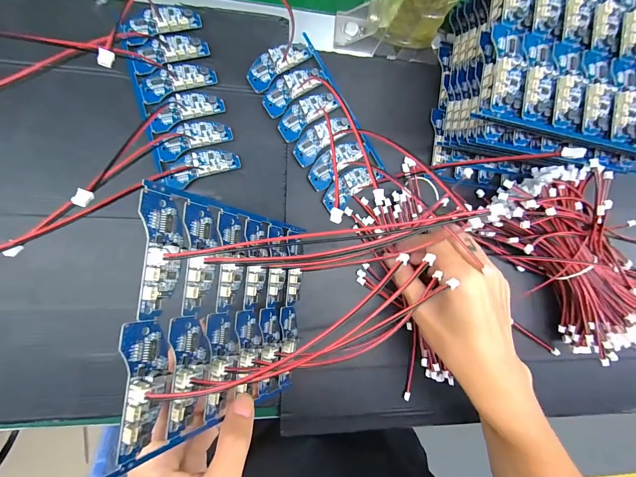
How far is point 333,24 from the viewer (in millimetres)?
299

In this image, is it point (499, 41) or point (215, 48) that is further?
point (215, 48)

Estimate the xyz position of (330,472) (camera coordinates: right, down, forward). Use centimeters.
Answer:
(1.1, 21.9, 29.2)

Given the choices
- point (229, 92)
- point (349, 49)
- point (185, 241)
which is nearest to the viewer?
point (185, 241)

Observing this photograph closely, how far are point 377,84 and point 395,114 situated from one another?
0.118 ft

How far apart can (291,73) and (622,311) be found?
384mm

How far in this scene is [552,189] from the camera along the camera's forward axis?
276 millimetres

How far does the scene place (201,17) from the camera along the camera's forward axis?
274mm

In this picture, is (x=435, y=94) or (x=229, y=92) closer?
(x=229, y=92)

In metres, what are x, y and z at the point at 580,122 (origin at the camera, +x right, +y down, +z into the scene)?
(0.202, -0.090, 0.243)

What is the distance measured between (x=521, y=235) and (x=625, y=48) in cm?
16.2

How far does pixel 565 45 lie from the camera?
0.782ft

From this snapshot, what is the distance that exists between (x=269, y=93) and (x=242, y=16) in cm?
7.7

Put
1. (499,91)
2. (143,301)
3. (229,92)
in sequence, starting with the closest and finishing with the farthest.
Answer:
1. (143,301)
2. (499,91)
3. (229,92)

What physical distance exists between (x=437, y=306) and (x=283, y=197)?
0.16m

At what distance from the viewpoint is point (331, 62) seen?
30.4cm

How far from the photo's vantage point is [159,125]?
0.26 meters

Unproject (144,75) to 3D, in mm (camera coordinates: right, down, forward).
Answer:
(-153, -143, 265)

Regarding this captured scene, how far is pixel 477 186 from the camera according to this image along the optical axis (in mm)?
322

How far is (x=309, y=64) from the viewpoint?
28.8 centimetres

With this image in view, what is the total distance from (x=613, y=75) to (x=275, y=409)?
0.39 metres

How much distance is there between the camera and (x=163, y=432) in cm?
16.1

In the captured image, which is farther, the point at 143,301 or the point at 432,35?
the point at 432,35
